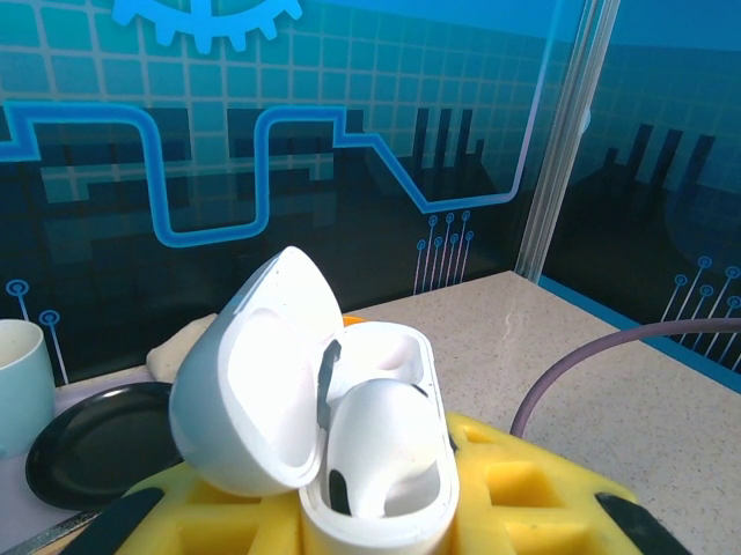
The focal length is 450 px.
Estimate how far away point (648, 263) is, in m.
0.725
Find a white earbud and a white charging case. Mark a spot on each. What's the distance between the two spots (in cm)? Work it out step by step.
White earbud: pixel (379, 461), depth ≈ 5.9 cm
White charging case: pixel (248, 433), depth ≈ 5.2 cm
Gap across the image ≈ 1.6 cm
Depth gap = 5.9 - 5.2 = 0.7 cm
Total distance = √(gap across the image² + depth gap²) = √(1.6² + 0.7²) = 1.7 cm
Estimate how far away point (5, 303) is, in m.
0.434
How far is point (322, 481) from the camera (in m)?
0.061
